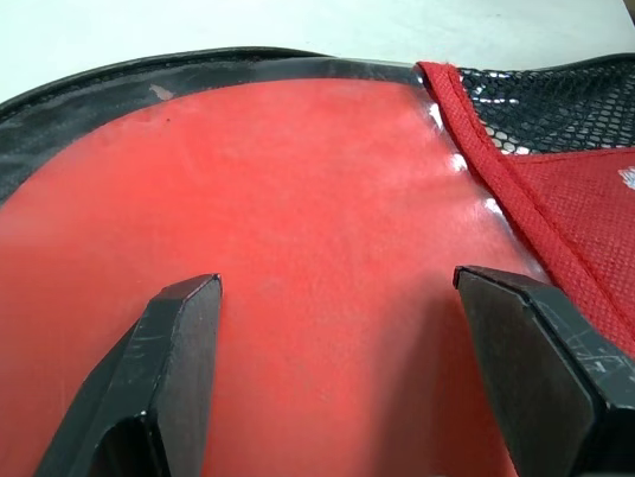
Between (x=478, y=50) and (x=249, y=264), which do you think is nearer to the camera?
(x=249, y=264)

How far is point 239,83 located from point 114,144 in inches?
1.87

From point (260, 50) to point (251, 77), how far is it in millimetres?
14

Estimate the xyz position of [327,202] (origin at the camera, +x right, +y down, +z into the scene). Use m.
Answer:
(0.003, -0.010, 0.130)

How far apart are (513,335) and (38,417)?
0.089 meters

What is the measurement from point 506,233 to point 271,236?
63mm

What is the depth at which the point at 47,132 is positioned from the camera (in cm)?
13.7

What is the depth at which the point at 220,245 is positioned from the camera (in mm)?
118

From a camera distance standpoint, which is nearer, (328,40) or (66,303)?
(66,303)

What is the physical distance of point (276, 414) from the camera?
9.4 centimetres

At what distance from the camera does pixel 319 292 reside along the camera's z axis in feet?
0.369

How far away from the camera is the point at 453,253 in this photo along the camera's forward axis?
12.2cm

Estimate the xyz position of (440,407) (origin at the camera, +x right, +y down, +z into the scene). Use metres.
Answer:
(0.025, 0.035, 0.098)

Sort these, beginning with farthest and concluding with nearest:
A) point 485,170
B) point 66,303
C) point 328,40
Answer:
point 328,40, point 485,170, point 66,303

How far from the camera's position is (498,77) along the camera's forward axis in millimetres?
164

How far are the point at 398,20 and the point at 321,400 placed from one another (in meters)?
0.187

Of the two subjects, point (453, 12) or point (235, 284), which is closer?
point (235, 284)

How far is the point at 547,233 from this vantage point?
0.406ft

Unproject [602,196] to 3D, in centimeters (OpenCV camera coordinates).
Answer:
(7.9, -1.2, 13.3)

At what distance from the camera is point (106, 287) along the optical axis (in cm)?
10.8

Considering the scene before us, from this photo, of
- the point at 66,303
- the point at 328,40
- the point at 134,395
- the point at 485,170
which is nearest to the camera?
the point at 134,395

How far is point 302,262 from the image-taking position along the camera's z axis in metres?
0.117

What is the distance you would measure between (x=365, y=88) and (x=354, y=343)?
93 mm
